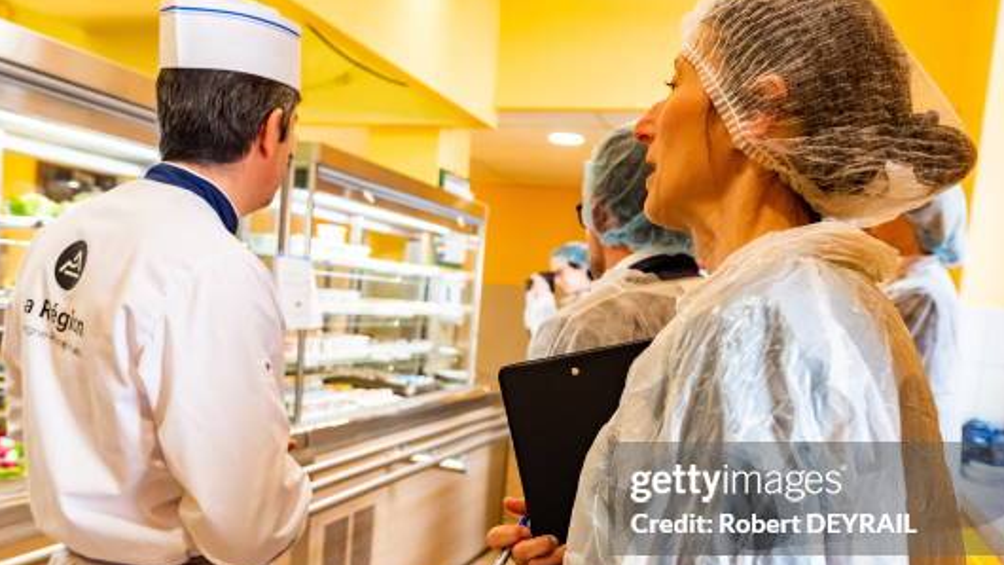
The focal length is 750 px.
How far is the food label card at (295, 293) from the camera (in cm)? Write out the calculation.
Edge pixels: (291, 255), (302, 330)
Real size ≈ 24.3 cm
Apparent size = √((302 − 291)² + (330 − 255)²) = 76 px
Depth = focal length × real size / apparent size = 750 × 24.3 / 76 = 239.8 cm
